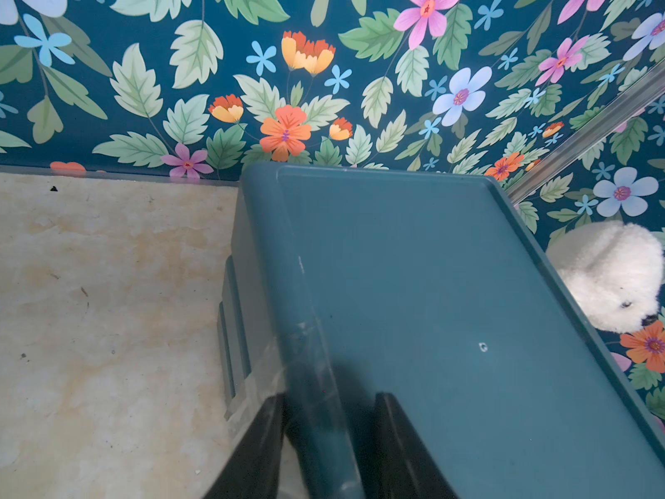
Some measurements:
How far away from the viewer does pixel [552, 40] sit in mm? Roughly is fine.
Pixel [552, 40] sits about 383 mm away.
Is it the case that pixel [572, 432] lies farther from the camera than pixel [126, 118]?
no
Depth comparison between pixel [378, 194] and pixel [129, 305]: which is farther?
Pixel [129, 305] is deeper.
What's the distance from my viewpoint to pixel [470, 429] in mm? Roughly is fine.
About 104 mm from the camera.
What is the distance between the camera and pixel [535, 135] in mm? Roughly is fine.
It's roughly 544 mm from the lens.
